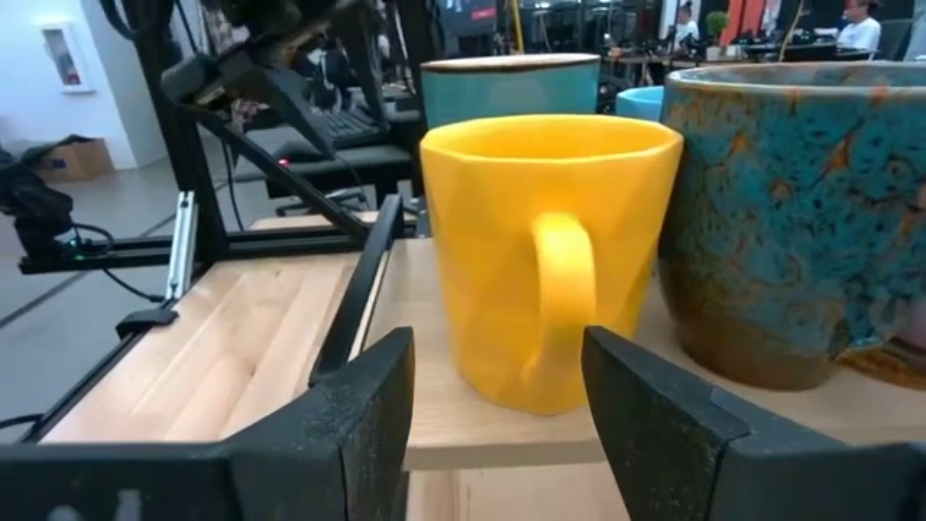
Before grasping the mug at pixel [547, 185], should you move the gripper right? Reply YES or NO. YES.
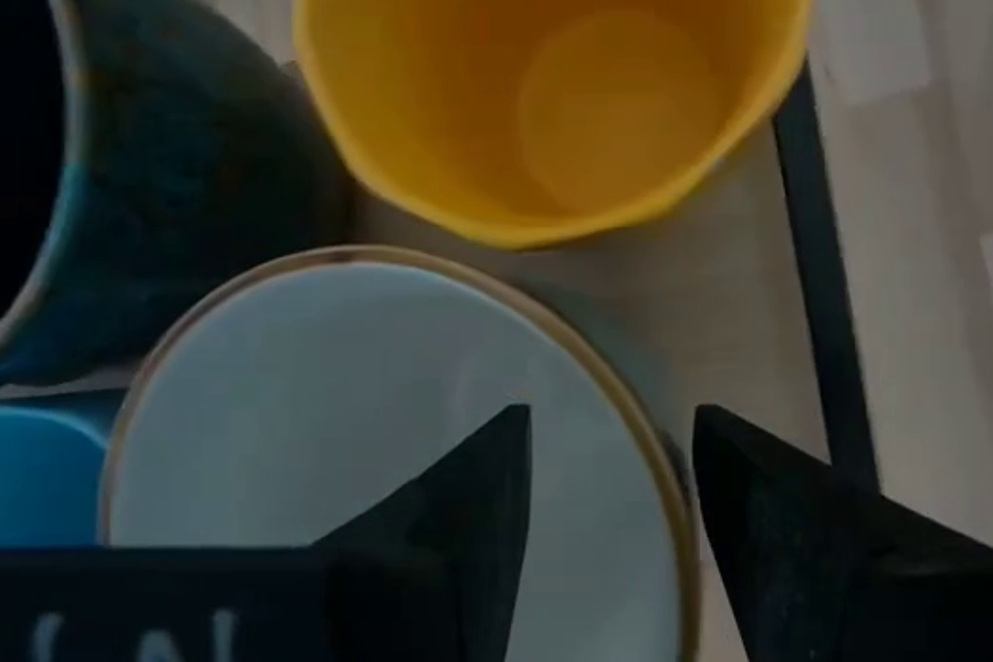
Before grasping the mug at pixel [154, 174], should you move the gripper right? Reply YES or NO. NO.
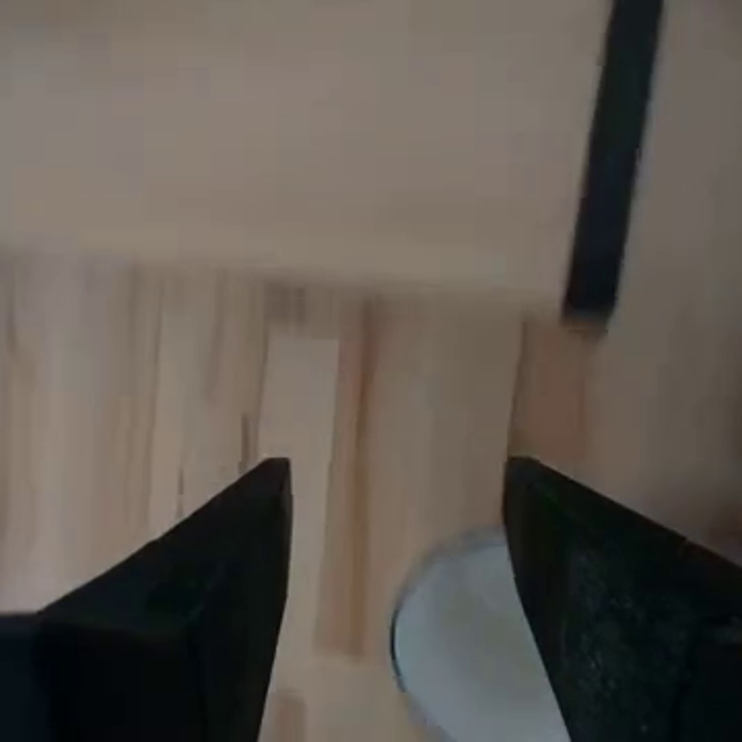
Before grasping the light wooden board at pixel [339, 141], should you move the gripper right? Reply YES or NO. NO.
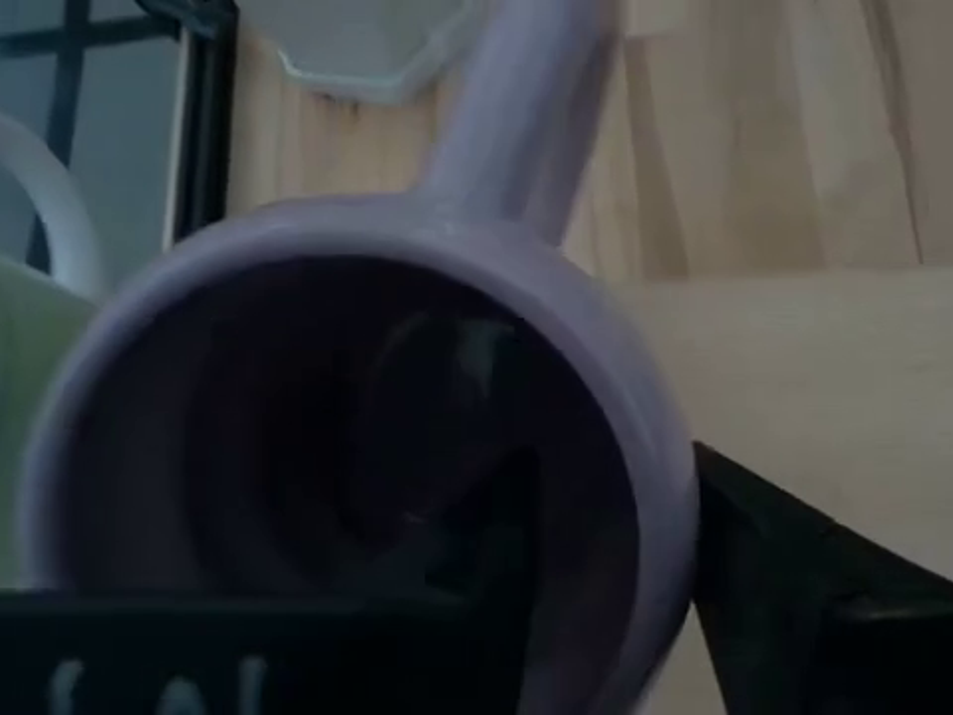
Before grasping the handle at pixel [509, 157], should you move the gripper right? Reply YES or NO. NO.
